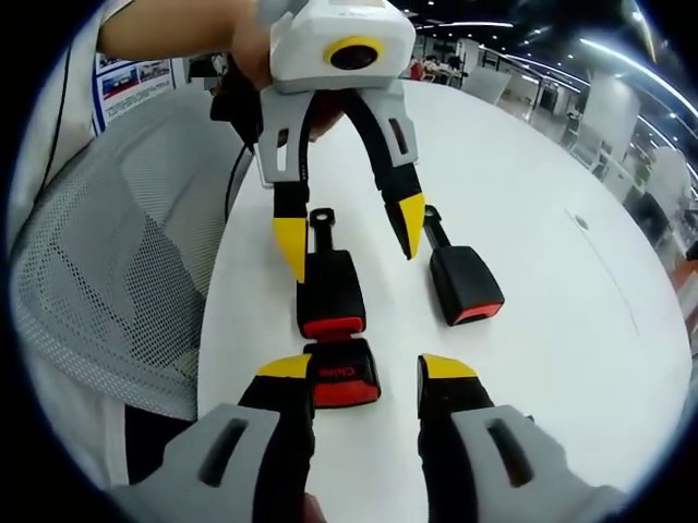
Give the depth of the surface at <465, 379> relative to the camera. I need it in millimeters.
The camera is 79 millimeters from the surface at <465, 379>.
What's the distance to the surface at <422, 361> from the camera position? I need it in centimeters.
Estimated at 10.2 centimeters.
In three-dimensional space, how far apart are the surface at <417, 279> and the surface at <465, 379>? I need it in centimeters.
Around 14.5 centimeters.
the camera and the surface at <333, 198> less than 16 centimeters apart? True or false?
False.
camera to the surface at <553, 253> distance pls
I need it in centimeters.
Its depth is about 25.8 centimeters.
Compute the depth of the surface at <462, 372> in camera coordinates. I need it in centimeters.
I'd say 8.5 centimeters.
